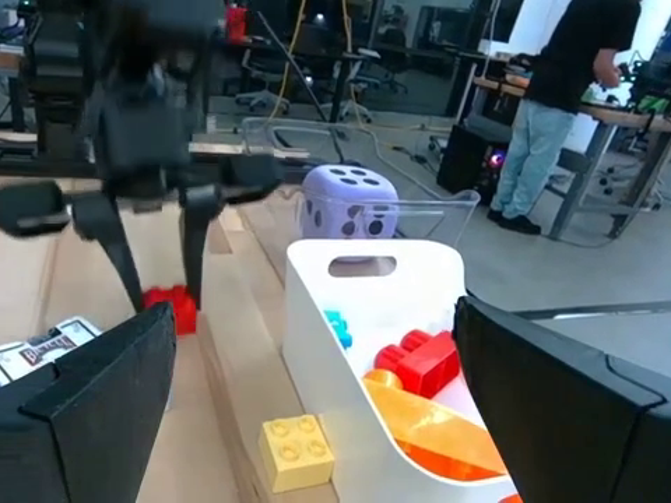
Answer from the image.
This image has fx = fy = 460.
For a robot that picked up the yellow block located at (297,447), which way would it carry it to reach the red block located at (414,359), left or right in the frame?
Right.
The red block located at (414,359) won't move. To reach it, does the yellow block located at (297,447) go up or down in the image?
Up.
